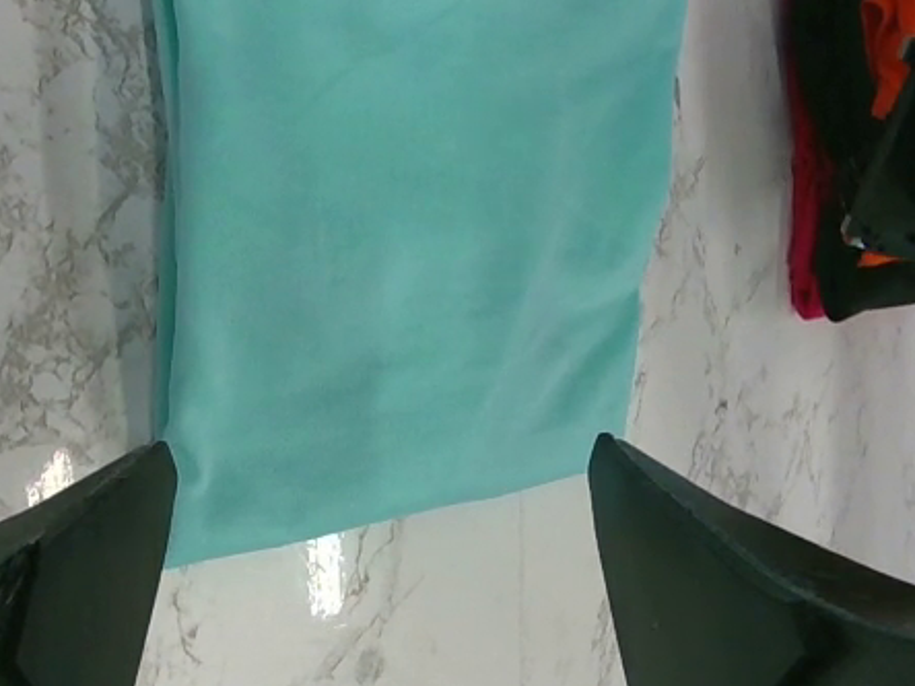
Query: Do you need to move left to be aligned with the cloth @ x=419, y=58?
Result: No
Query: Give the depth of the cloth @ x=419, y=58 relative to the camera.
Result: 23.1 centimeters
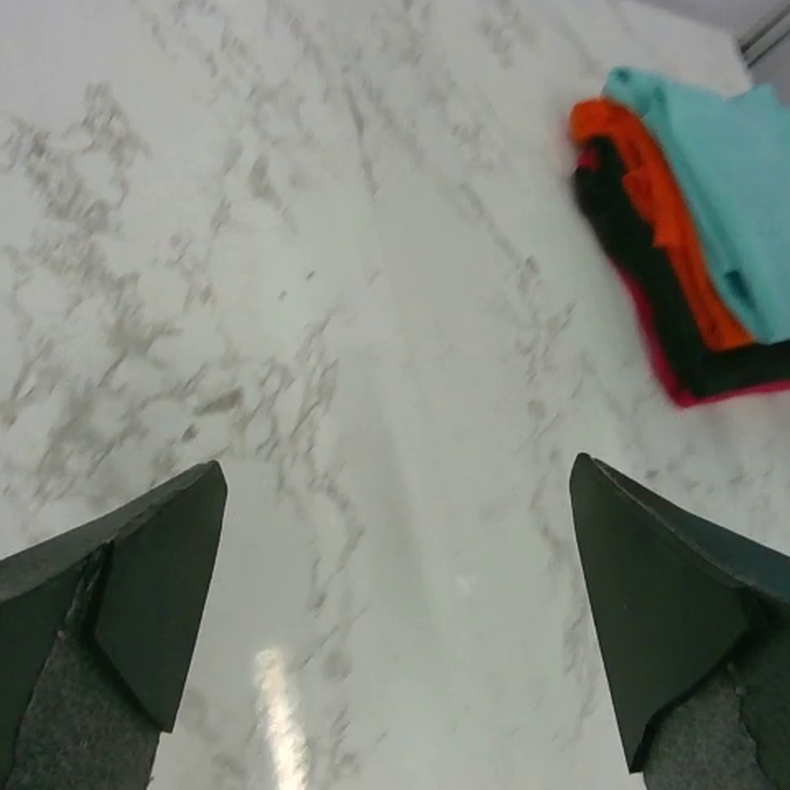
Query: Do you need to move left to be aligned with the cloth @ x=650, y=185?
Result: No
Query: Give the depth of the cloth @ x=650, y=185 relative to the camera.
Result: 45.0 centimeters
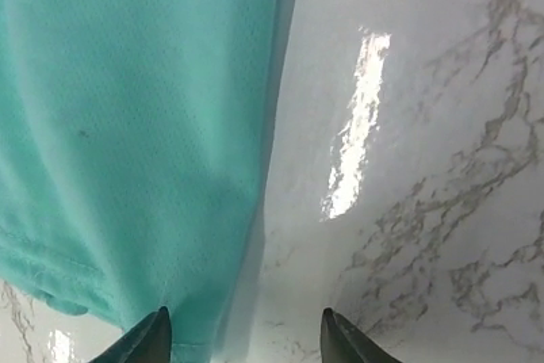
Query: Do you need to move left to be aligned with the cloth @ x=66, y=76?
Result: Yes
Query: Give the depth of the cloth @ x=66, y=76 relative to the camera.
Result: 15.9 centimeters
